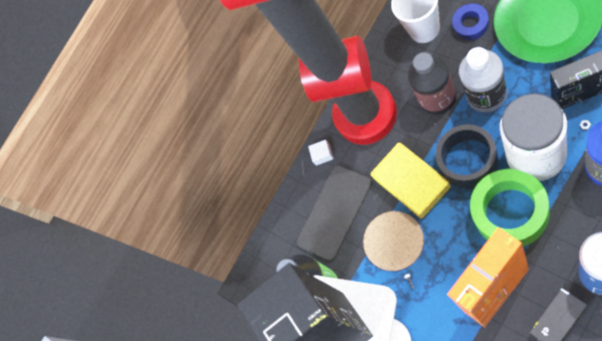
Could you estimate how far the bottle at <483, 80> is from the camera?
About 1075 mm
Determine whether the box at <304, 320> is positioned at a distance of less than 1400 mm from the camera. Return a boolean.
True
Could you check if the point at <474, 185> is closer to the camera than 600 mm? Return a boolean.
False
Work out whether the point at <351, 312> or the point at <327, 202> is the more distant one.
The point at <327, 202>
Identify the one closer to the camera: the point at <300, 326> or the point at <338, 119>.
The point at <300, 326>
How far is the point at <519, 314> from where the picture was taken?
About 1051 mm
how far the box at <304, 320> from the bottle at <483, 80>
About 549 mm
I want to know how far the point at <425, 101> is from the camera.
About 1154 mm
